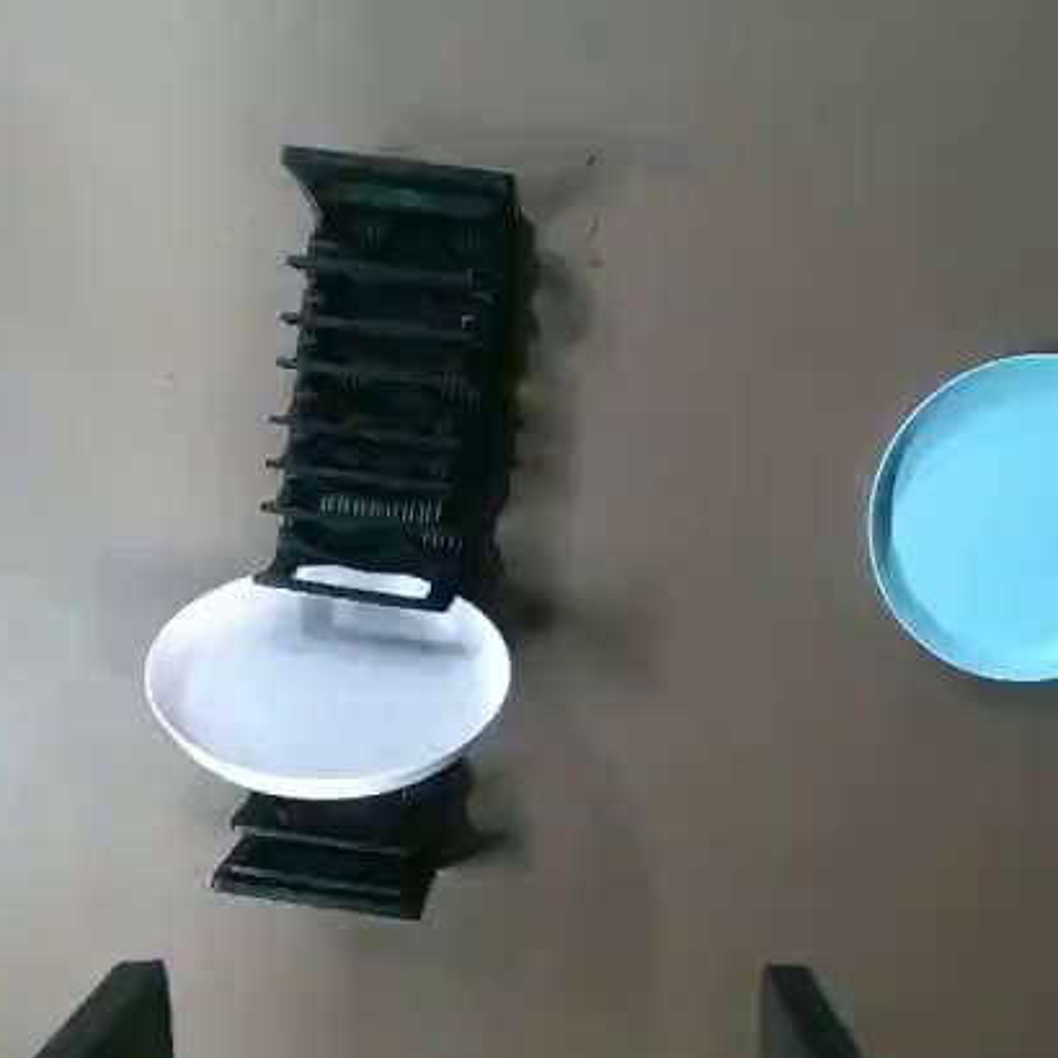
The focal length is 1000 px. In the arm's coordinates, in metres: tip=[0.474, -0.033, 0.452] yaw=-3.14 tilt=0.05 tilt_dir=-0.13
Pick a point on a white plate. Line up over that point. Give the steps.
White plate: pixel (298, 695)
Going straight down, the gripper lands at: (554, 633)
Gap right in the image ~ -0.132 m
Gap up in the image ~ -0.022 m
Image right, in the arm's axes = (cos(yaw), sin(yaw)) = (cos(-3.14), sin(-3.14)) = (-1.000, -0.002)
Image up, in the arm's axes = (-sin(yaw), cos(yaw)) = (0.002, -1.000)
Move = gap right * image right + gap up * image up = -0.132 * (-1.000, -0.002) + (-0.022) * (0.002, -1.000) = (0.132, 0.022) m
Target = tip + move = (0.474, -0.033) + (0.132, 0.022) = (0.606, -0.011) m
Length of the move = sqrt(0.132**2 + 0.022**2) = 0.134 m
Lined up before the move (within 0.02 m)? 0.134 >= 0.02, so no
